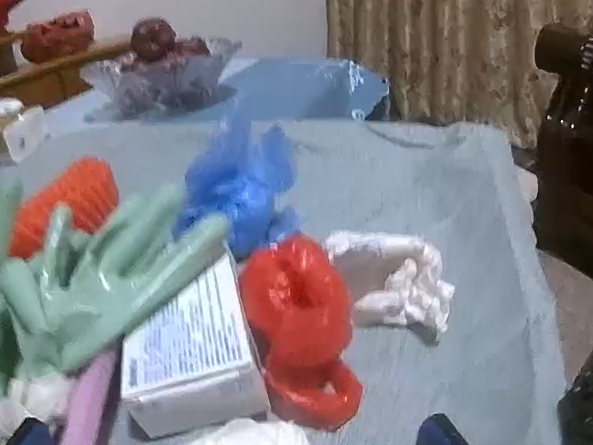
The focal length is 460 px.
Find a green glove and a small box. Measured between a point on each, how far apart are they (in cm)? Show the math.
Green glove: at (86, 290), depth ≈ 20.3 cm
Small box: at (190, 365), depth ≈ 17.9 cm
Difference in the image plane ≈ 5.8 cm
Depth difference = 20.3 - 17.9 = 2.4 cm
Distance = sqrt(difference in the image plane^2 + depth difference^2) = sqrt(5.8^2 + 2.4^2) = 6.3 cm
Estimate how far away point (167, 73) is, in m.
0.60
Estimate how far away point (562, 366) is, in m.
0.17
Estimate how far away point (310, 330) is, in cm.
18.4
